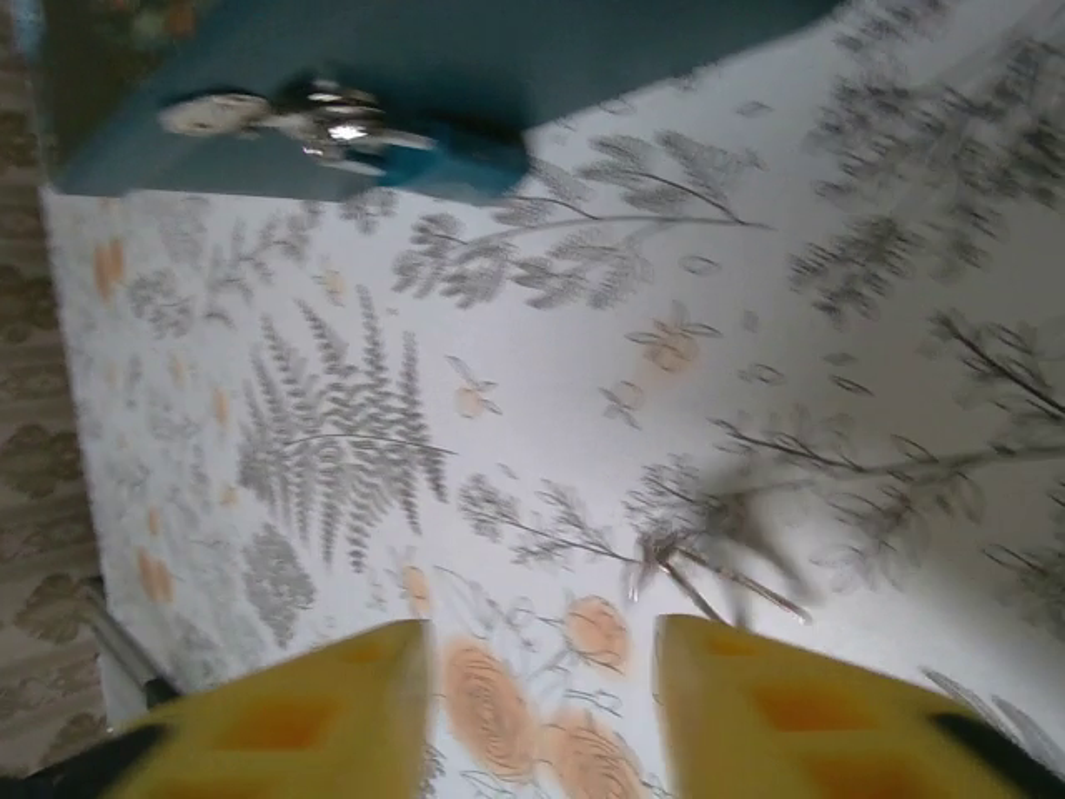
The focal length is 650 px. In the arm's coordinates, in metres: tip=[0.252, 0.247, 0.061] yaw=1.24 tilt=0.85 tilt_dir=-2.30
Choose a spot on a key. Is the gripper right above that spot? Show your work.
Key: at (668, 551)
Where the gripper would land: (717, 557)
Error right in the image ≈ -0.011 m
Error up in the image ≈ -0.002 m
Image right, in the arm's axes = (cos(yaw), sin(yaw)) = (cos(1.24), sin(1.24)) = (0.325, 0.946)
Image up, in the arm's axes = (-sin(yaw), cos(yaw)) = (-0.946, 0.325)
Move = error right × image right + error up × image up = -0.011 × (0.325, 0.946) + (-0.002) × (-0.946, 0.325) = (-0.002, -0.011) m
New position = tip + move = (0.252, 0.247) + (-0.002, -0.011) = (0.250, 0.236) m
Distance to move = √((-0.002)² + (-0.011)²) = 0.011 m
Lined up (within 0.02 m)? 0.011 < 0.02, so yes
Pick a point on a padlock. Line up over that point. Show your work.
Padlock: at (360, 133)
Where the gripper would land: (717, 557)
Error right in the image ≈ -0.050 m
Error up in the image ≈ 0.081 m
Image right, in the arm's axes = (cos(yaw), sin(yaw)) = (cos(1.24), sin(1.24)) = (0.325, 0.946)
Image up, in the arm's axes = (-sin(yaw), cos(yaw)) = (-0.946, 0.325)
Move = error right × image right + error up × image up = -0.050 × (0.325, 0.946) + 0.081 × (-0.946, 0.325) = (-0.093, -0.021) m
New position = tip + move = (0.252, 0.247) + (-0.093, -0.021) = (0.159, 0.226) m
Distance to move = √((-0.093)² + (-0.021)²) = 0.095 m
Already lined up (within 0.02 m)? 0.095 ≥ 0.02, so no
